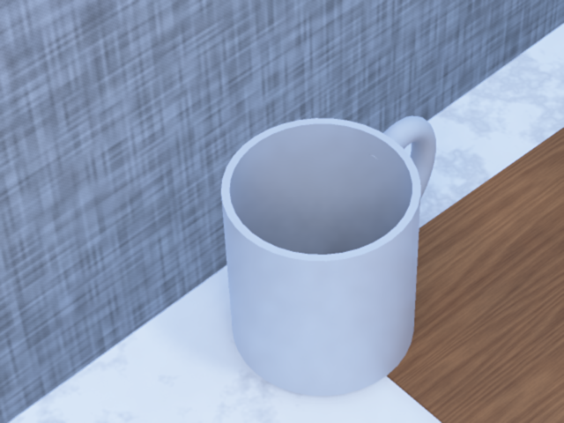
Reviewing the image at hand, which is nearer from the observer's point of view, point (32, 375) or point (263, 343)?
point (263, 343)

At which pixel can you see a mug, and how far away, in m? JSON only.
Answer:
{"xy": [325, 211], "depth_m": 0.624}

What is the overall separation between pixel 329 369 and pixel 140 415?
0.07 m

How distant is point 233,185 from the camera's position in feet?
1.90

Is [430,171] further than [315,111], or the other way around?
[315,111]

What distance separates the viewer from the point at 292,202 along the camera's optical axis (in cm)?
61.7

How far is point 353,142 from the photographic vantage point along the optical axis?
0.59 m

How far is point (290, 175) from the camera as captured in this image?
606 mm

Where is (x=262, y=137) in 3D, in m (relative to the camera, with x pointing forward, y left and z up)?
(0.585, 0.007, 0.028)

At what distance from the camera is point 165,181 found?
90.9 centimetres

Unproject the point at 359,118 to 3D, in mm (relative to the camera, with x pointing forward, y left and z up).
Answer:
(1025, -51, 60)

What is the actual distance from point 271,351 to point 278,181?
6.6 centimetres

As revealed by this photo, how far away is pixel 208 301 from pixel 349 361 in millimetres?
76

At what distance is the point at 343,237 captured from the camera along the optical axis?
633mm

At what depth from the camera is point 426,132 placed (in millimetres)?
610

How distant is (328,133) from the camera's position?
593 mm

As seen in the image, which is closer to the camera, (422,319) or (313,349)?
(313,349)

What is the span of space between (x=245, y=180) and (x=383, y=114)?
1.527 ft
